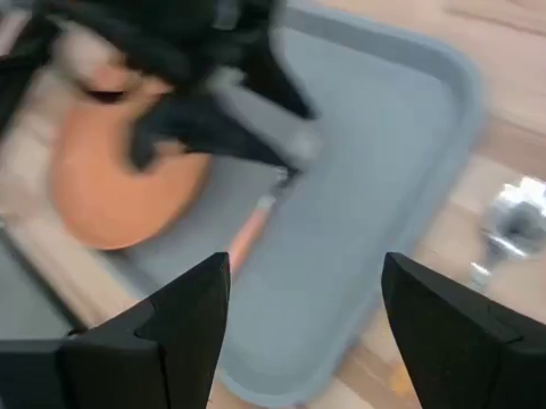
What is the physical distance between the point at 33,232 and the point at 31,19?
15.03 inches

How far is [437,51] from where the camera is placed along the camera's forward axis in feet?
1.042

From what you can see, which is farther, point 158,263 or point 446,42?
point 158,263

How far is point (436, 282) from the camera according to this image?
0.273 feet

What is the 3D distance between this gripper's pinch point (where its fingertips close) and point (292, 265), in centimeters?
24.5

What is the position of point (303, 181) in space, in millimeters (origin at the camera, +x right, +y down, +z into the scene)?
(30, -23, 365)

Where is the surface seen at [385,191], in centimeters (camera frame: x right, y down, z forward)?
(10.0, -1.2, 33.2)

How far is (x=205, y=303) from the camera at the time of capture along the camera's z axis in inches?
3.11

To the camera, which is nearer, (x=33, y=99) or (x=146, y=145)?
(x=146, y=145)

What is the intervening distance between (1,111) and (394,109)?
0.606 meters

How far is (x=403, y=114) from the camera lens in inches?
13.39

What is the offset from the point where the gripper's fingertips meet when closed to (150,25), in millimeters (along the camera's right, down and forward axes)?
(-89, -136, 129)

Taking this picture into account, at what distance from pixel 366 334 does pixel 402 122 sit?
0.631 feet

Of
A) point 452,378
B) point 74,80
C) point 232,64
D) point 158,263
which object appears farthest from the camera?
point 74,80

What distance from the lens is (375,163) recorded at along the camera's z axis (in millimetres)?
341

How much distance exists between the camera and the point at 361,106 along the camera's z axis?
0.358 m

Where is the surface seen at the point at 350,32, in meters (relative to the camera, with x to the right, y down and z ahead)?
(0.075, -0.167, 0.358)

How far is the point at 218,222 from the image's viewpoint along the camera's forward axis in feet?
1.289

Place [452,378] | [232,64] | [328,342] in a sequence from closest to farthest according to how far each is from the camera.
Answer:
[452,378] < [232,64] < [328,342]

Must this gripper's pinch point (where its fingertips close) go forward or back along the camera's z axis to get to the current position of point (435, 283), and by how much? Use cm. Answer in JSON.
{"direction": "back", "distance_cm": 2.7}

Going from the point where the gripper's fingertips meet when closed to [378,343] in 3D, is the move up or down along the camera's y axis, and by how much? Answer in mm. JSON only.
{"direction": "down", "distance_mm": 97}

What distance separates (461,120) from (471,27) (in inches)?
3.79

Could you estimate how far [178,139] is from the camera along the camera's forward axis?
0.813ft

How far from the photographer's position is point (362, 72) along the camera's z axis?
0.365 metres

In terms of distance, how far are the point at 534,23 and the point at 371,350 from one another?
1.021 ft

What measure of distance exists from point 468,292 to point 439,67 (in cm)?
30.0

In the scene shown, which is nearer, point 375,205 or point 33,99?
point 375,205
